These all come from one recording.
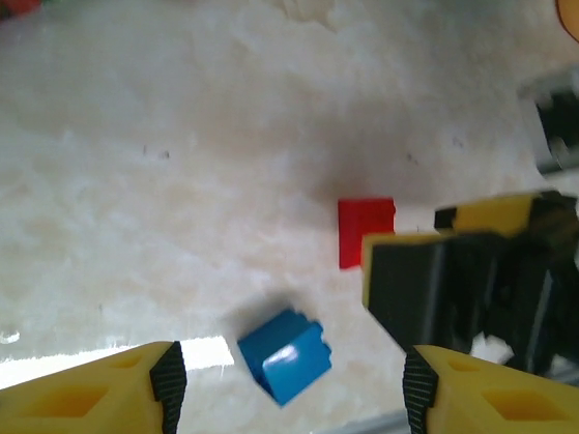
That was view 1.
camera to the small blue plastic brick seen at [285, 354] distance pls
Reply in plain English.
Estimated at 22 cm.
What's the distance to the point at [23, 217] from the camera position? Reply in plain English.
Close to 18 cm.
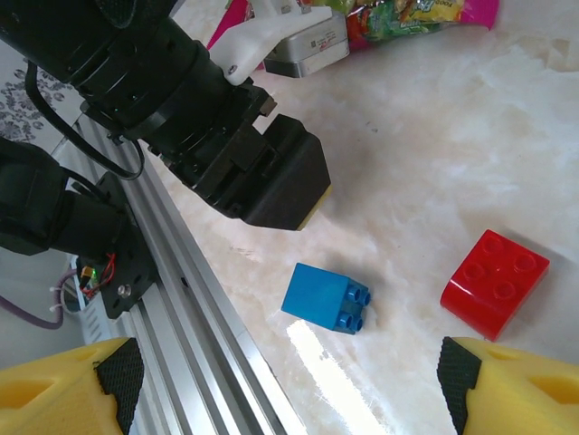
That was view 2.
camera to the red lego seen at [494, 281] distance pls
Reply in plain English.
Depth: 18 cm.
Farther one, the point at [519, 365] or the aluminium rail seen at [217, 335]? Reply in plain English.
It would be the aluminium rail seen at [217, 335].
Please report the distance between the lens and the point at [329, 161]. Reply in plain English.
Around 28 cm.
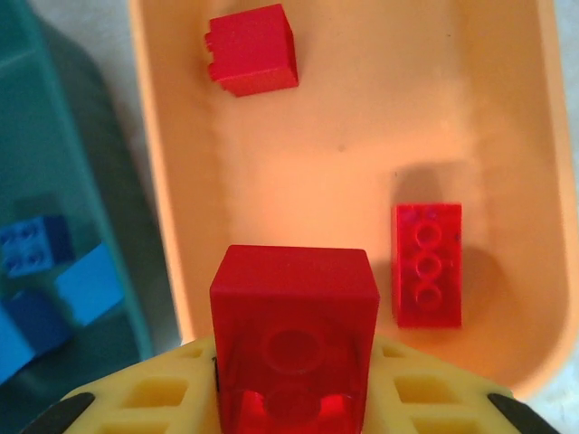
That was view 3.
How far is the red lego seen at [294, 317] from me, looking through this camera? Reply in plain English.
About 6 cm from the camera.
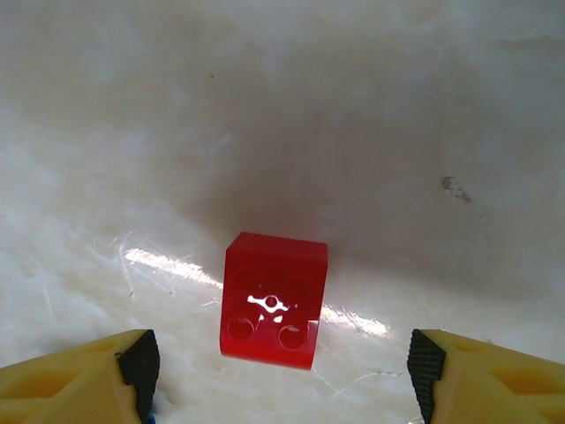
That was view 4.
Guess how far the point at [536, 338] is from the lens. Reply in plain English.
About 12 cm from the camera.
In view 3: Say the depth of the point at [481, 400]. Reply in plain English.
The point at [481, 400] sits about 6 cm away.
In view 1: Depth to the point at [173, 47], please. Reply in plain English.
20 cm.
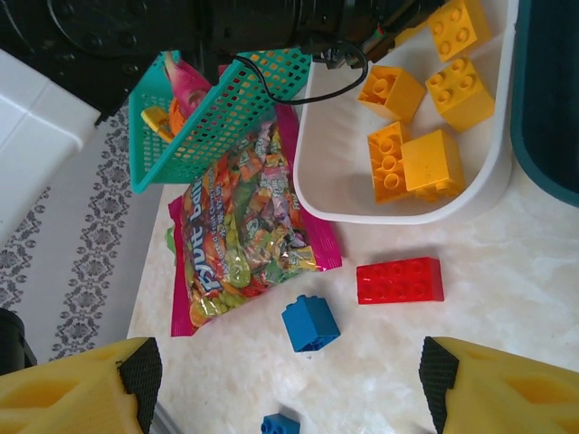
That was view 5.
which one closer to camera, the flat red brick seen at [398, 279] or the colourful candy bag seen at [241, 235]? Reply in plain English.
Pretty sure it's the flat red brick.
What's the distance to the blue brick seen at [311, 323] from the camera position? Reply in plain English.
Looks like 31 cm.
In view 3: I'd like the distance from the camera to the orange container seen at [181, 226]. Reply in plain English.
Estimated at 17 cm.
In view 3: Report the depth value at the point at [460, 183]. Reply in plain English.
Roughly 20 cm.
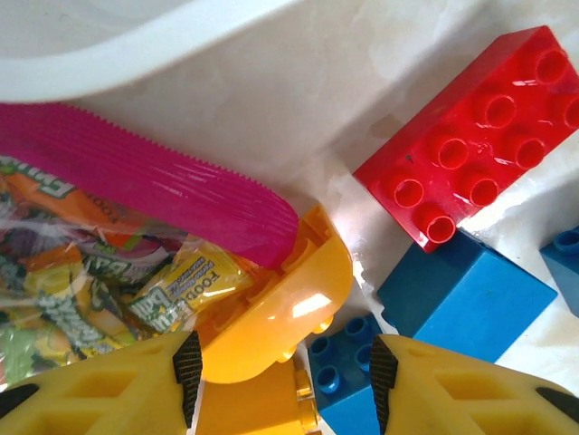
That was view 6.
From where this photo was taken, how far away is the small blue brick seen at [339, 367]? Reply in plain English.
The camera is 13 cm from the small blue brick seen at [339, 367].
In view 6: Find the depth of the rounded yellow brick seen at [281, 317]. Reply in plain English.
The rounded yellow brick seen at [281, 317] sits about 11 cm away.
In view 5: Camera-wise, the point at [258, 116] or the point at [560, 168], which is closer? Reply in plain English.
That's the point at [560, 168].
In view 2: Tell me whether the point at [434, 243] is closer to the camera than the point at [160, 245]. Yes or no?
yes
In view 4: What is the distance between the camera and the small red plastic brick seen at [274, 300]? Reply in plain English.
Its depth is about 11 cm.
